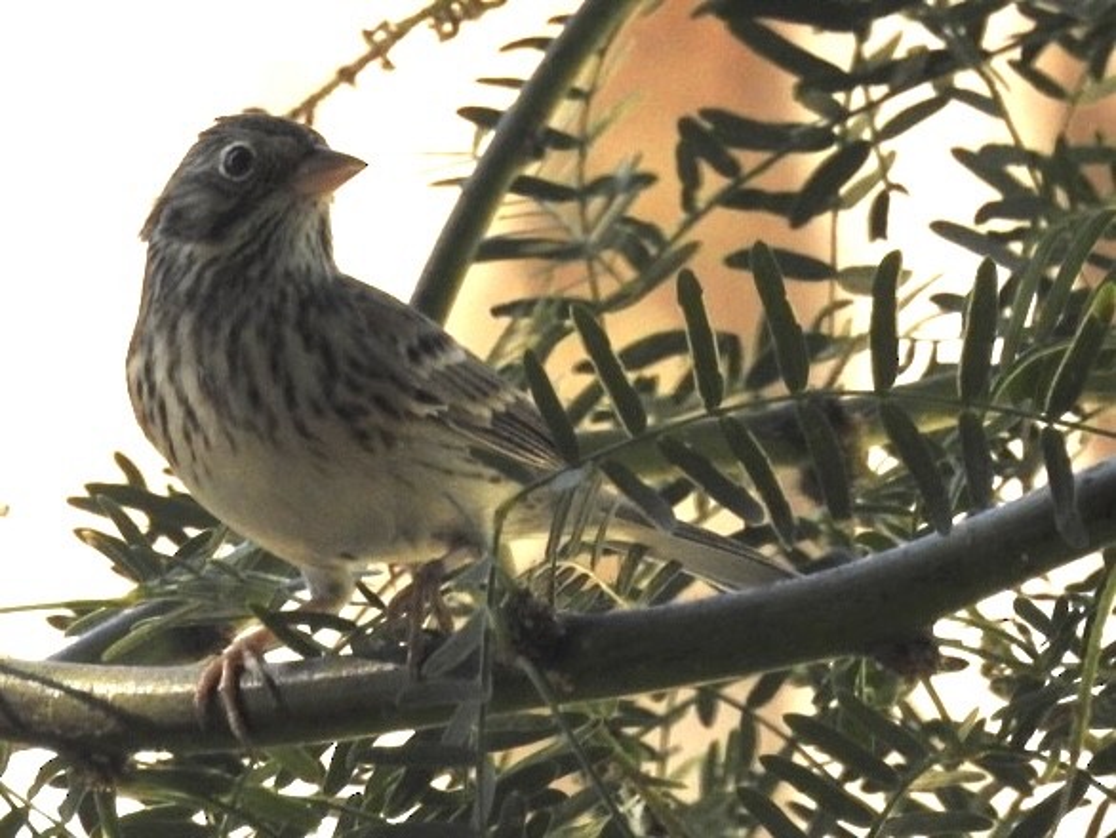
What's the camera's distance to the vesper sparrow at pixel x=328, y=387? Answer: Looking through the camera, the vesper sparrow at pixel x=328, y=387 is about 0.690 m away.
